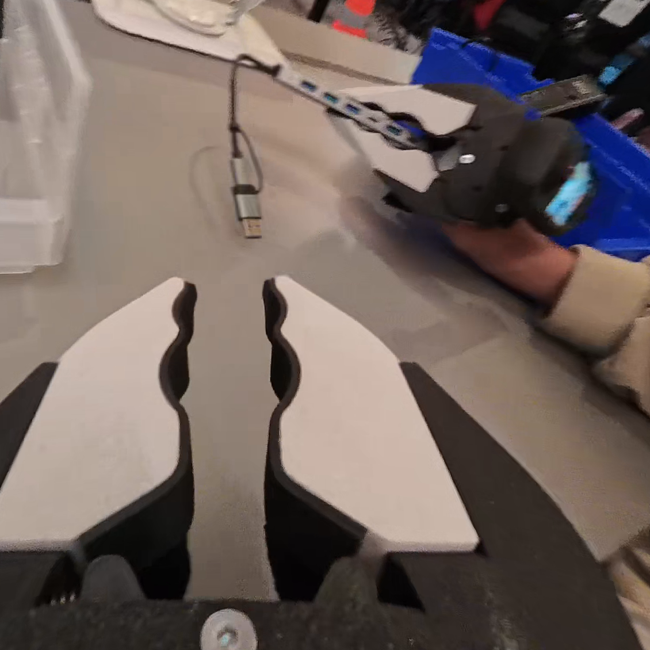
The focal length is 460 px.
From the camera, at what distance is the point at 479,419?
312mm

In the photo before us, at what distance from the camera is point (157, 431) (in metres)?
0.07

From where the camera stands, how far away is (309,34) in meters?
0.69

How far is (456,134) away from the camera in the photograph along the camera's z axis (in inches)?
13.94

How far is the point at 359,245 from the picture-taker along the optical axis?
374 mm

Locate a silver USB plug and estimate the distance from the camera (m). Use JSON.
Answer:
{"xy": [247, 194], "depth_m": 0.290}

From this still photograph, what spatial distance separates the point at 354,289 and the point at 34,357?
213 millimetres

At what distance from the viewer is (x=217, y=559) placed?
0.17 m

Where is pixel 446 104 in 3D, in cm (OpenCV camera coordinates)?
(8.1, -15.7, 35.0)

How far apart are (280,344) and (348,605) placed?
54mm

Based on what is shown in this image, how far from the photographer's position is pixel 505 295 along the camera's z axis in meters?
0.44

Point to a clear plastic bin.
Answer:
[18,101]

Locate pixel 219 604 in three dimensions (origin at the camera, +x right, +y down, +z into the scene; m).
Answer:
(-0.012, 0.031, 0.051)

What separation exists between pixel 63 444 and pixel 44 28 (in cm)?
19.0

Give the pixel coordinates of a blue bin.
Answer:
[639, 184]

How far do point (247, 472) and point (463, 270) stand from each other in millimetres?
297

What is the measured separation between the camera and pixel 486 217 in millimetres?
355
